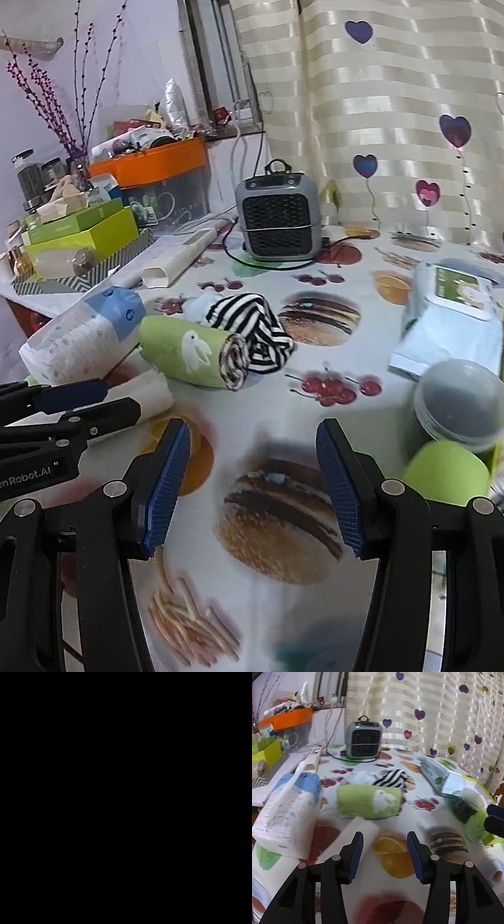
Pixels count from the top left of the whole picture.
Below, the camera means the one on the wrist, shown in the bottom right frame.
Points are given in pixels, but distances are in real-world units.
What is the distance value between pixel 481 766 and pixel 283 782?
41.87 inches

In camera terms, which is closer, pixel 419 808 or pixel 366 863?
pixel 366 863

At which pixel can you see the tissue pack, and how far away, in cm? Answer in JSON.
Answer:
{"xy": [288, 811], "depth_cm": 11.7}

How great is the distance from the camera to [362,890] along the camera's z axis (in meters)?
0.12

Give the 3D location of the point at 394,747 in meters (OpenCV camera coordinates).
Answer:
(0.082, -0.263, 0.578)

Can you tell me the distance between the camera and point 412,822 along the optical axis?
0.22m

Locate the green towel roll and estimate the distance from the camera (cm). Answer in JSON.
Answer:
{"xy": [369, 800], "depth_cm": 19.2}

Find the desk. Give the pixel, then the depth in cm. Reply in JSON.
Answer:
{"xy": [423, 819], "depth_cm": 22.5}

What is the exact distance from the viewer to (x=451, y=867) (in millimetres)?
62

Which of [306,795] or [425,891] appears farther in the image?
[306,795]

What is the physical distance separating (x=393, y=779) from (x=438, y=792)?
0.16 metres

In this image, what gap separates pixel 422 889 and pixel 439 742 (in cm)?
70.6

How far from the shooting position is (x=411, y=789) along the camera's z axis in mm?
298

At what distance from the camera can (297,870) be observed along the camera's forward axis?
0.186ft

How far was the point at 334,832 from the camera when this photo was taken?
0.599 feet

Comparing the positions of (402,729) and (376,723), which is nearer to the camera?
(376,723)

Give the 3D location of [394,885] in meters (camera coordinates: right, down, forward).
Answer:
(0.021, 0.117, 0.128)

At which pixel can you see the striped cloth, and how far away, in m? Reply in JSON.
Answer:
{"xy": [390, 778], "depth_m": 0.206}

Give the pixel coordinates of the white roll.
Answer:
(354, 833)

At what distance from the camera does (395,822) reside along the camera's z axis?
8.38 inches

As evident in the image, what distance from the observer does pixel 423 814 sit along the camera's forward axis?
236 millimetres

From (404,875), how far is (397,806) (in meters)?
0.11
